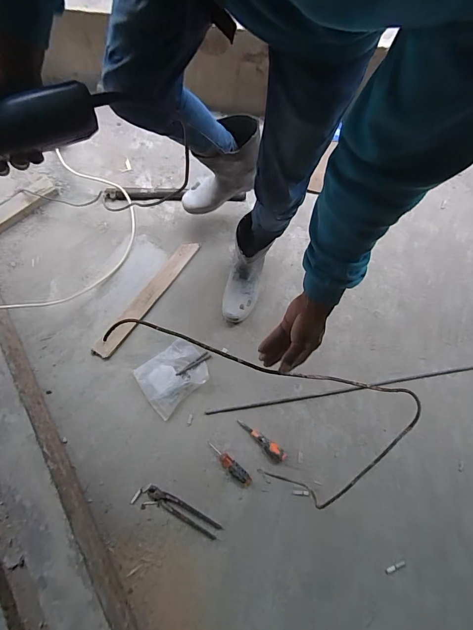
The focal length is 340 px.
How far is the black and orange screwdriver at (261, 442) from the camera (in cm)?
97.2
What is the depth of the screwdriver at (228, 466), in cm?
95.5
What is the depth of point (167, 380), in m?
1.018
